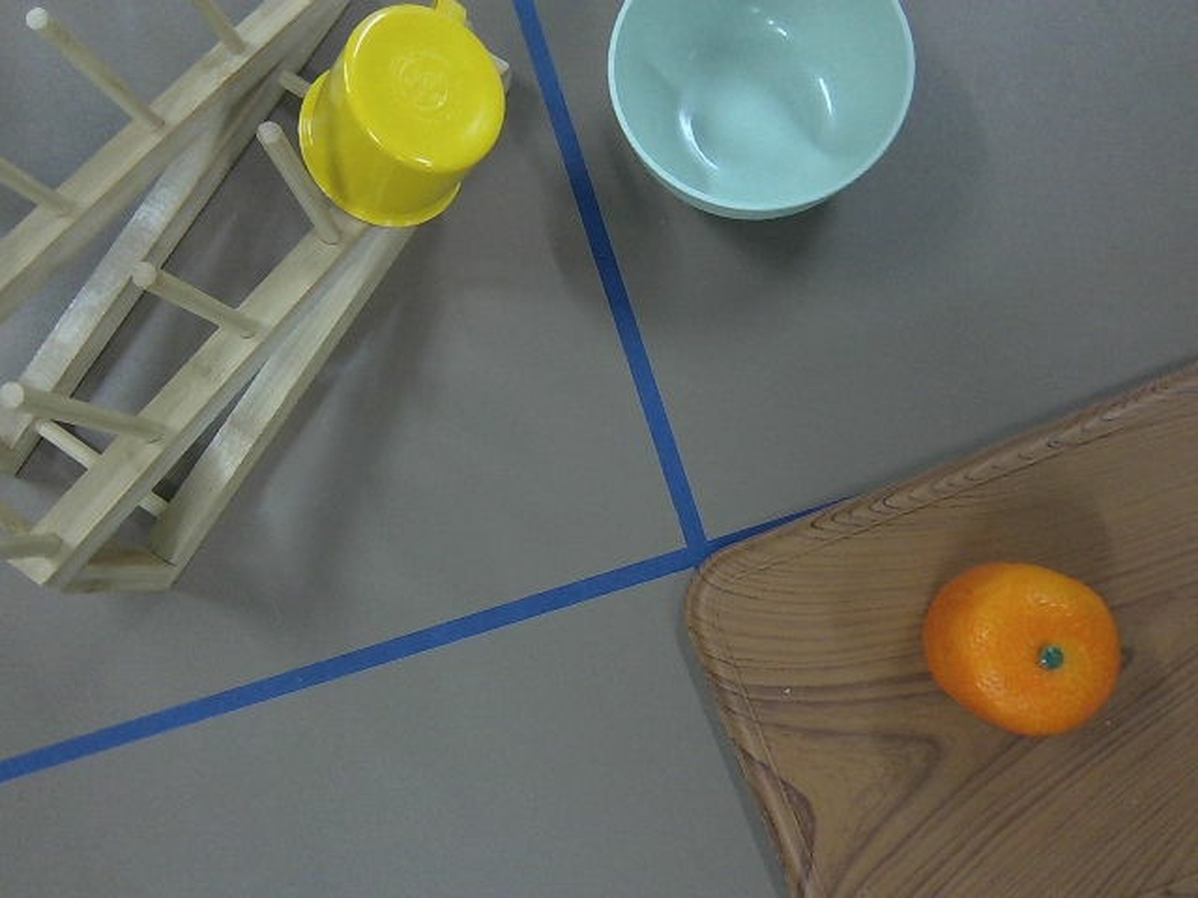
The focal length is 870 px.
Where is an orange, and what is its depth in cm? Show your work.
Pixel: (1021, 640)
Edge pixels: (996, 724), (1047, 569)
Apparent size = sqrt((1047 - 996)^2 + (724 - 569)^2) = 163 px
Actual size: about 6.8 cm
Distance from the camera = focal length * actual size / apparent size = 870 * 6.8 / 163 = 36.3 cm
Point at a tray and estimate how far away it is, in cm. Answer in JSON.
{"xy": [888, 790], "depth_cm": 39.2}
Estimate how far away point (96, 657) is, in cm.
43.0
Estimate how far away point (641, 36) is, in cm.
40.6
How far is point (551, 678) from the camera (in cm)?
41.6
